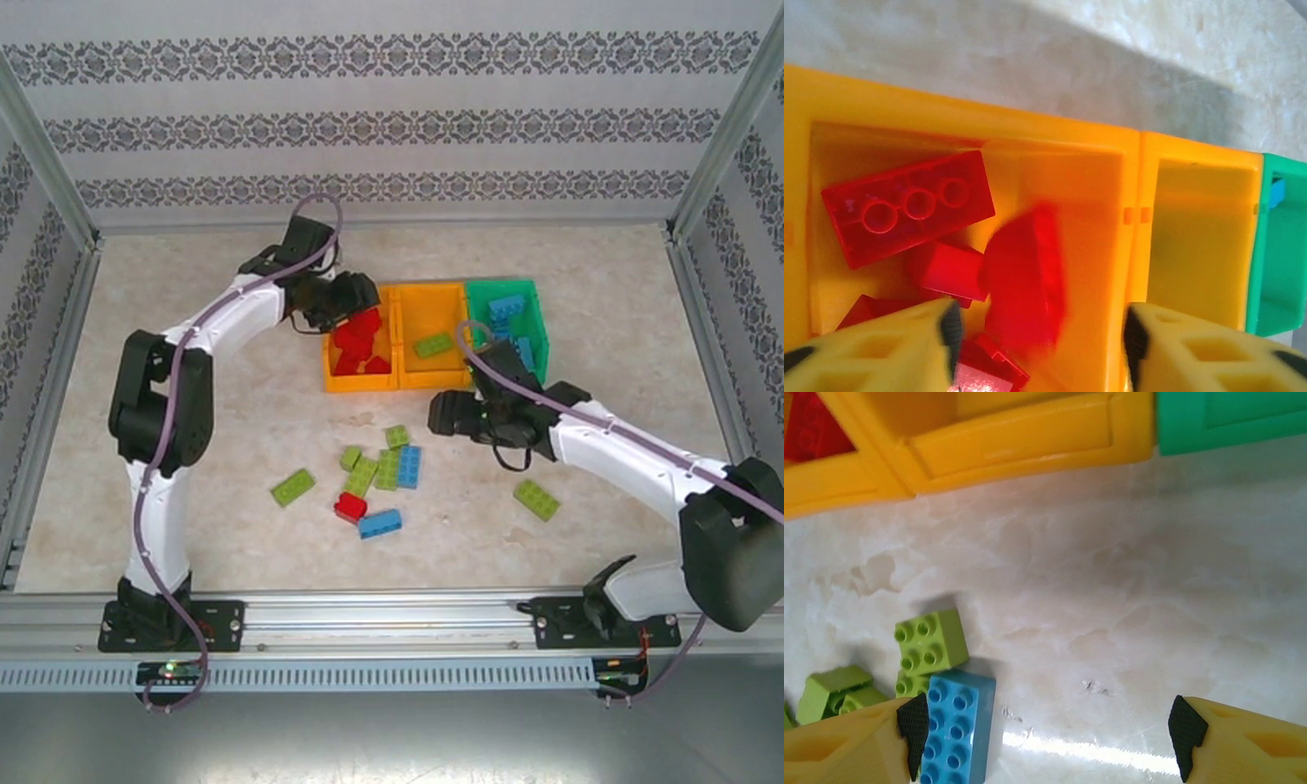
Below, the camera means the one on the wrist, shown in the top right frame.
Along the optical axis, the surface at (887, 238) is offset behind the surface at (1248, 344) by 61 mm.
Measured from the camera, the surface at (1182, 171) is 231 mm away.
In this image, the depth of the surface at (814, 55) is roughly 127 mm.
The depth of the surface at (963, 258) is 140 mm.
The estimated distance from the surface at (1182, 171) to the surface at (976, 137) is 182 mm.
Relative to the camera, the surface at (976, 137) sits at a depth of 91 mm.
From the viewpoint of this photo, the surface at (990, 129) is 92 mm away.
A straight line from the surface at (1248, 344) to the surface at (814, 55) would be 172 mm long.
